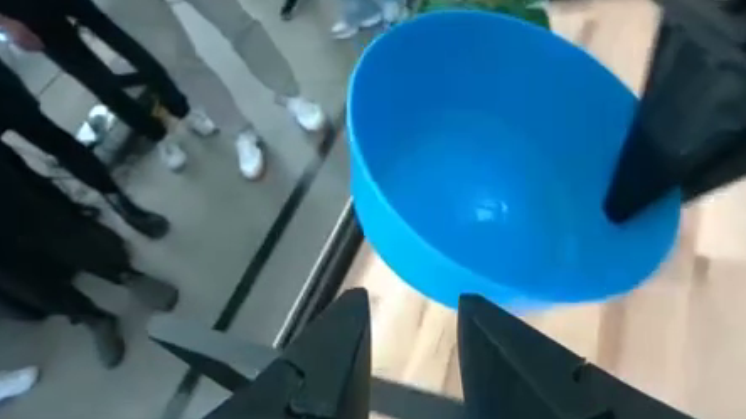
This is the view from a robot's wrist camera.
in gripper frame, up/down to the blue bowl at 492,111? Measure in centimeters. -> up 1.9cm
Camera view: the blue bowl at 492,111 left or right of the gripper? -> right
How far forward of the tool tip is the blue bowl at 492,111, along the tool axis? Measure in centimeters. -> roughly 13.8cm
